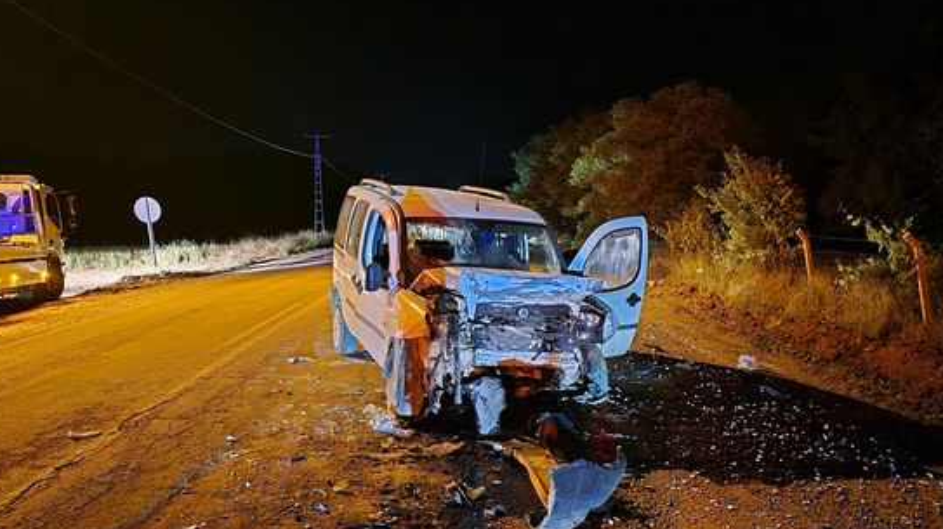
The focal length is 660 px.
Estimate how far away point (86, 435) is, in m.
5.512
